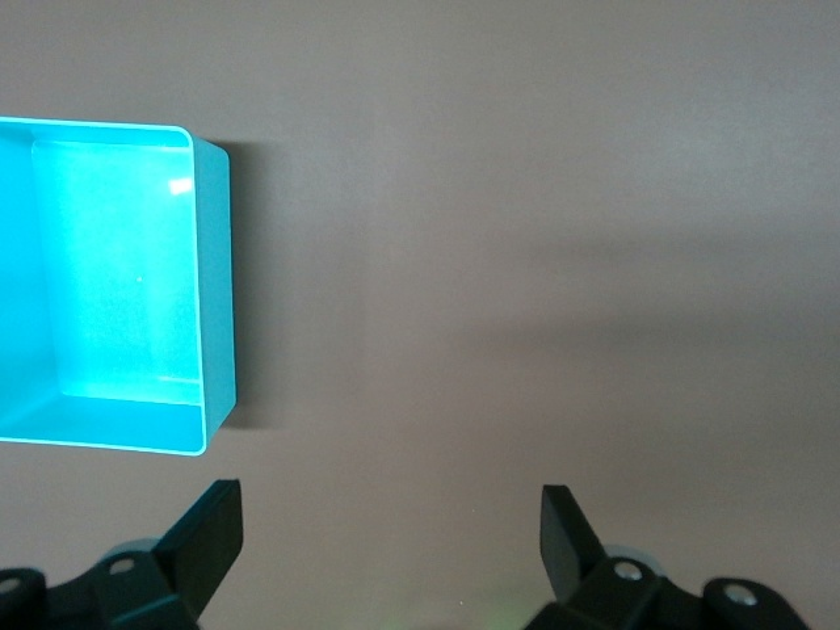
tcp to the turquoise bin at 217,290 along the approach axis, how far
In the pointing direction, the distance still to close between the jaws and the turquoise bin at 217,290 is 0.369 meters.
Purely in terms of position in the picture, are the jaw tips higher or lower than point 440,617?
In the picture, the jaw tips appear higher than point 440,617.
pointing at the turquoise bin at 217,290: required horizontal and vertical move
The in-plane displacement between the gripper axis and the turquoise bin at 217,290 amounts to 0.205 meters to the left and 0.061 meters up.
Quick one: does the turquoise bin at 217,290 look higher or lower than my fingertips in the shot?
In the shot, the turquoise bin at 217,290 appears higher than the fingertips.
